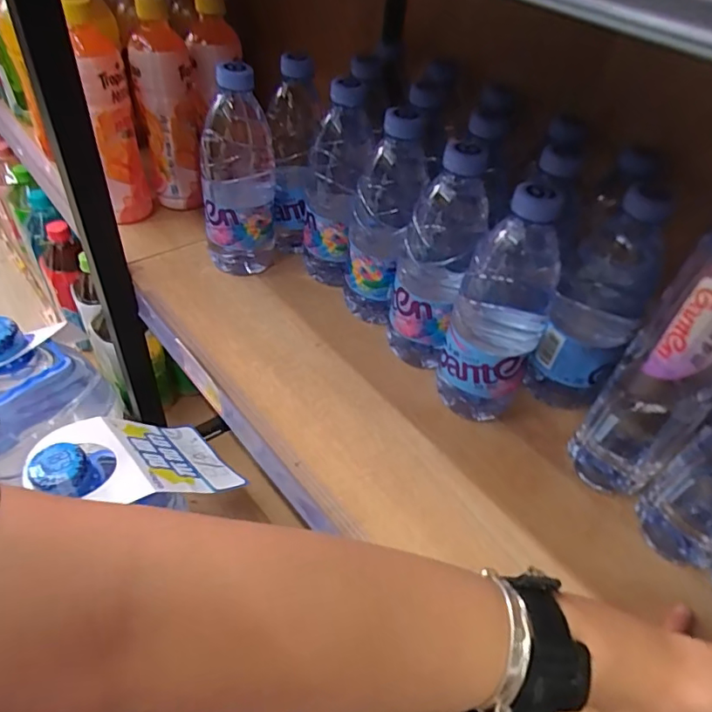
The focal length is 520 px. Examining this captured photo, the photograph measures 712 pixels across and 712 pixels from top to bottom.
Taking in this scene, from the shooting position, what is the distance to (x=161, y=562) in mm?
188

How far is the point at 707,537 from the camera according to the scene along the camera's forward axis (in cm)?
35.8

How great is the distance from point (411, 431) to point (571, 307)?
0.562ft

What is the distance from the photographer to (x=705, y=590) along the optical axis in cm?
35.4

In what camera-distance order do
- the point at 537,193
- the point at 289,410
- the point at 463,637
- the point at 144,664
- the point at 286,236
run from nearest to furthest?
the point at 144,664 → the point at 463,637 → the point at 537,193 → the point at 289,410 → the point at 286,236

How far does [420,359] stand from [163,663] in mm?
338

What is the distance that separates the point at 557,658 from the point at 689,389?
203 millimetres

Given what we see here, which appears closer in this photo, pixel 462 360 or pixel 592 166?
pixel 462 360

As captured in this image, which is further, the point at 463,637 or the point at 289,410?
the point at 289,410

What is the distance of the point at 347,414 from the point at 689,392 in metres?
0.252

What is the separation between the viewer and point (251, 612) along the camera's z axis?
194mm

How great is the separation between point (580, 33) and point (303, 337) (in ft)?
1.149

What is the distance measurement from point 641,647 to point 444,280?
0.890ft

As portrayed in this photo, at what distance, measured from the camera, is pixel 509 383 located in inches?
16.24

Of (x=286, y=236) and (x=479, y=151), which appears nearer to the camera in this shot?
(x=479, y=151)

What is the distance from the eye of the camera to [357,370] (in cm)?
48.3

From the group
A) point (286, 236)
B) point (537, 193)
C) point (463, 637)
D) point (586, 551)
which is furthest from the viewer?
point (286, 236)

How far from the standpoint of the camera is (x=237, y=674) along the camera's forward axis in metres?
0.194

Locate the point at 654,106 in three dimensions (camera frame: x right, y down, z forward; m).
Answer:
(0.235, -0.196, 0.406)

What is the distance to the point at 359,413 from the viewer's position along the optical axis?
1.472ft

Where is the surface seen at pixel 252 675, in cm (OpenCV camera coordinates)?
(-3.9, 12.0, 19.5)

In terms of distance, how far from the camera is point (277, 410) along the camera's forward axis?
17.44 inches

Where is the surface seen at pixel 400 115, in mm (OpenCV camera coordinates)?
(36, -192, 412)
